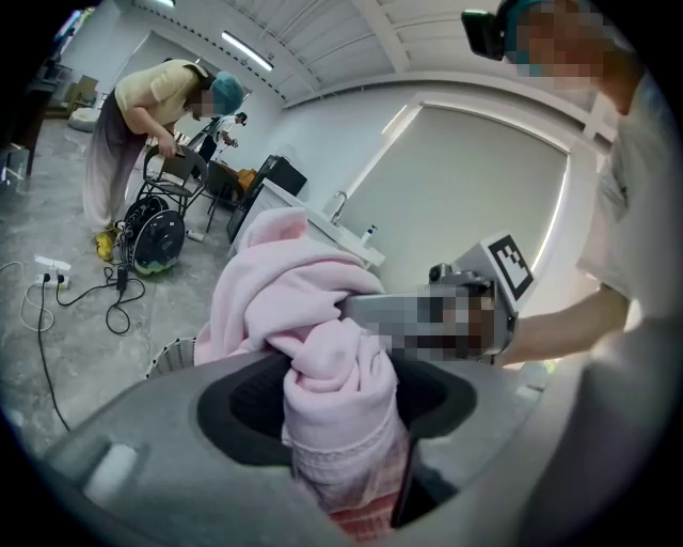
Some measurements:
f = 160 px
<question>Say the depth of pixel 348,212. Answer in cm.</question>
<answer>around 146.4 cm</answer>
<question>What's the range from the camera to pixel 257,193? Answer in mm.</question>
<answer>around 1388 mm</answer>
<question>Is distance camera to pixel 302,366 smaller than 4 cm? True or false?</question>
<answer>false</answer>
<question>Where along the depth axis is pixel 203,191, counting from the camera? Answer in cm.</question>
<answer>around 124.2 cm</answer>
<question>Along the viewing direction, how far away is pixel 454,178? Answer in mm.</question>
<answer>around 991 mm</answer>
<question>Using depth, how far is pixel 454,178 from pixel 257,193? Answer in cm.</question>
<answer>around 173.1 cm</answer>
